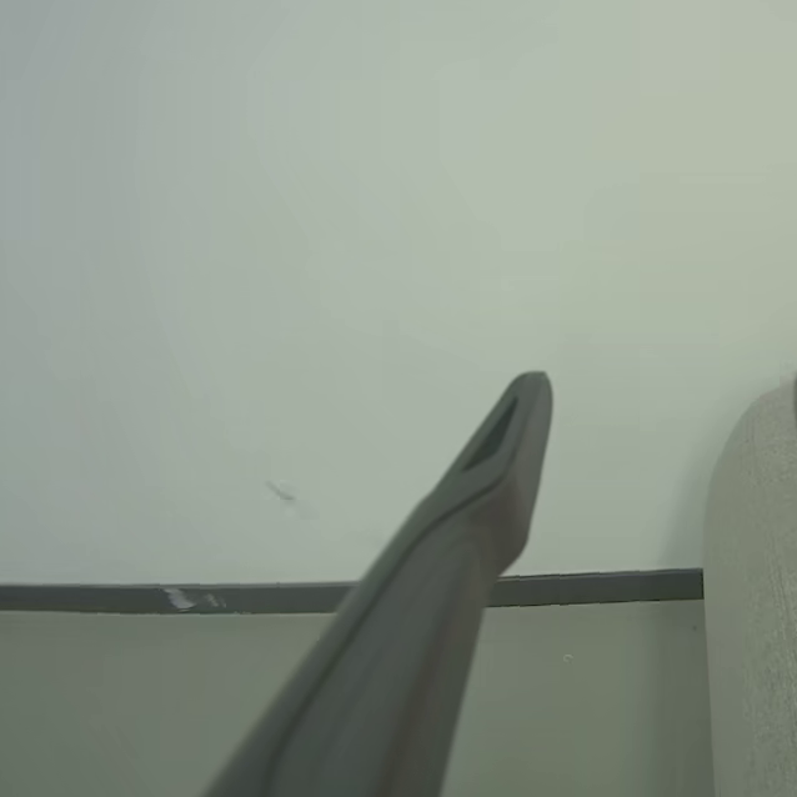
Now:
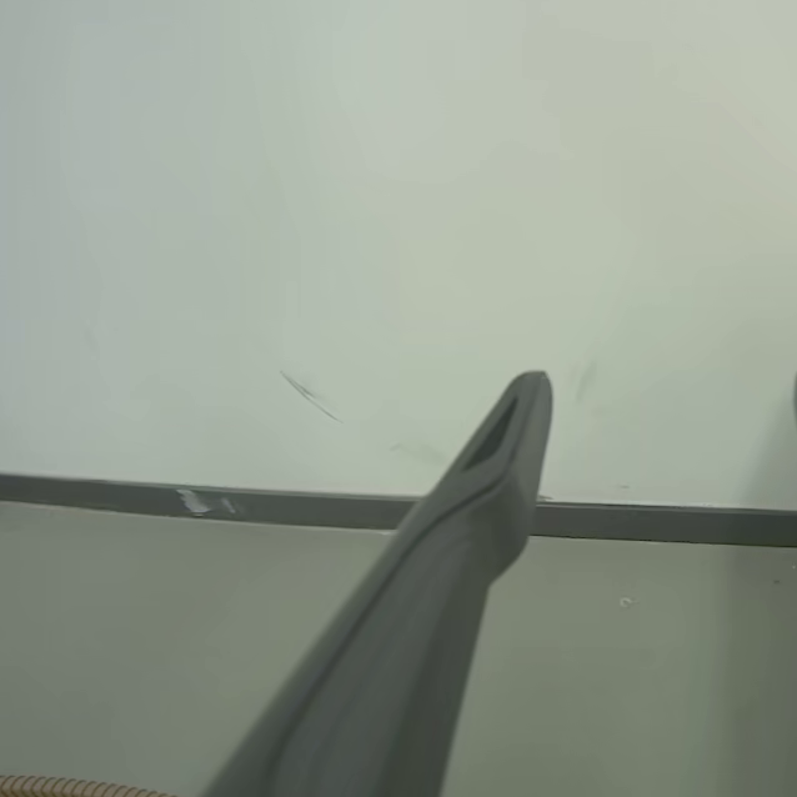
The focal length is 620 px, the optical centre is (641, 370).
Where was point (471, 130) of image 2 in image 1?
[419, 299]
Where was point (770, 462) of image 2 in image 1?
[674, 531]
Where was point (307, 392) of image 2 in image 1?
[285, 498]
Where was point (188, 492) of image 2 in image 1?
[174, 591]
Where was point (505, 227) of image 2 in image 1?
[448, 365]
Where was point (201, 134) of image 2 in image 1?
[201, 304]
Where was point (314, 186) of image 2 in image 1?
[294, 340]
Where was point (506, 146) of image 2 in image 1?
[446, 309]
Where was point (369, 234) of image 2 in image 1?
[339, 373]
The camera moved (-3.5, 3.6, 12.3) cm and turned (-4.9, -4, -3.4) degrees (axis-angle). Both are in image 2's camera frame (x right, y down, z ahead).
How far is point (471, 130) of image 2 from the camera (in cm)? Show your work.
Match in image 1: (419, 299)
Lens distortion: small
With the camera's turn undone = (419, 299) rotated by (4.9, 4, 3.4) degrees = (470, 235)
Shift in y = 235 - 130 = 105 px
Pixels from centre = 235 - 370 = -135 px
Depth = (focal length * move down - pixels from centre * move ahead) / shift = (620 * 3.6 - (-135) * 12.3) / 105 = (2232 - (-1660.5)) / 105 = 3892.5 / 105 = 37.1 cm
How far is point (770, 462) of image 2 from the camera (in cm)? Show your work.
Match in image 1: (674, 531)
Lens distortion: small
With the camera's turn undone = (674, 531) rotated by (4.9, 4, 3.4) degrees = (709, 479)
Shift in x = 709 - 770 = -61 px
Pixels from centre = 709 - 641 = 68 px
Depth = (focal length * move right - pixels from centre * move ahead) / shift = (620 * (-3.5) - 68 * 12.3) / (-61) = (-2170 - 836.4) / (-61) = -3006.4 / (-61) = 49.3 cm
